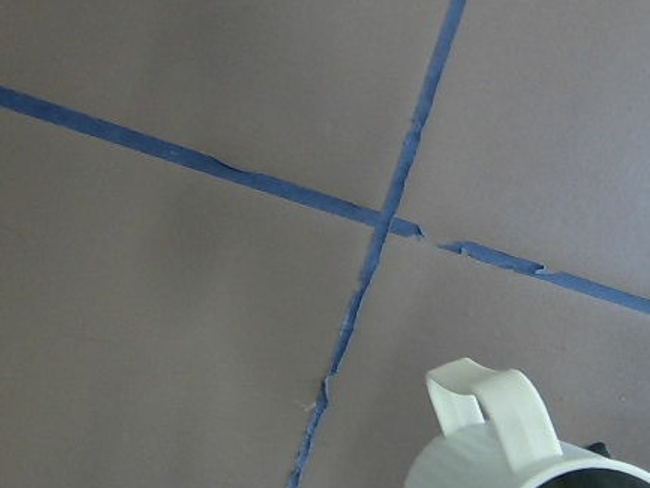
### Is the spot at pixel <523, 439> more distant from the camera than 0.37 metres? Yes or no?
No.

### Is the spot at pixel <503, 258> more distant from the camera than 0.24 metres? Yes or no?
Yes.

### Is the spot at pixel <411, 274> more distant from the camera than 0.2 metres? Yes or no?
Yes.

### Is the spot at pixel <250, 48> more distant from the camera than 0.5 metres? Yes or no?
No.

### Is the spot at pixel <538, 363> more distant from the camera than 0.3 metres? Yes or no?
Yes.

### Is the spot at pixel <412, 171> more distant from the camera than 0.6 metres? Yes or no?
No.

